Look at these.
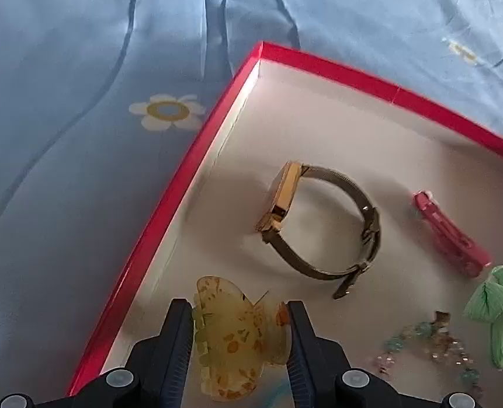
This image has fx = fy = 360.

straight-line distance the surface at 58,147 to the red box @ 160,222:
8.2 cm.
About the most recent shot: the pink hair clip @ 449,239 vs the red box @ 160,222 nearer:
The red box.
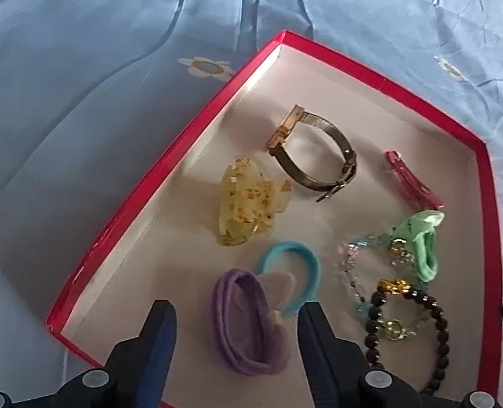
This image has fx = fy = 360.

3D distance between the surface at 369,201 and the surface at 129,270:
15.4 cm.
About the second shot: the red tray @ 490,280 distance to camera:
19.5 cm.
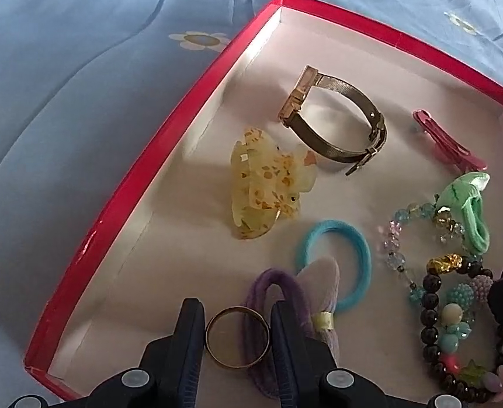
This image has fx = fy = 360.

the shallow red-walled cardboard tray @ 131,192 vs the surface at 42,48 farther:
The surface at 42,48.
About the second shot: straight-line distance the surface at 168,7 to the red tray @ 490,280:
37.7 cm.
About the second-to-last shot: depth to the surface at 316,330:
9.6 cm.
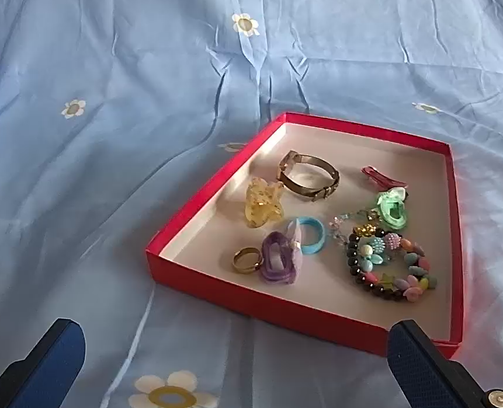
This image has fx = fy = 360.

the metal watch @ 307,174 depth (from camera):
36.8 cm.
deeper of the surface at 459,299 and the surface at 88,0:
The surface at 88,0.
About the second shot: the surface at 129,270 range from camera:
15.9 cm.
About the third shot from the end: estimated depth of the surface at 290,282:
17.8 cm.
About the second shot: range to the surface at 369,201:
22.7 cm.
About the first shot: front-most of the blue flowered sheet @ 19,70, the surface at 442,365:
The surface at 442,365.
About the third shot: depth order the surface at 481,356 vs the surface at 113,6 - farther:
The surface at 113,6.
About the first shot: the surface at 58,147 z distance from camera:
16.9 cm.
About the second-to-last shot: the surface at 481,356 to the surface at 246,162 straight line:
13.7 cm.
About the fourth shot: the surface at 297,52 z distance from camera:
56.9 cm.
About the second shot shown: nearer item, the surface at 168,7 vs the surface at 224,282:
The surface at 224,282.
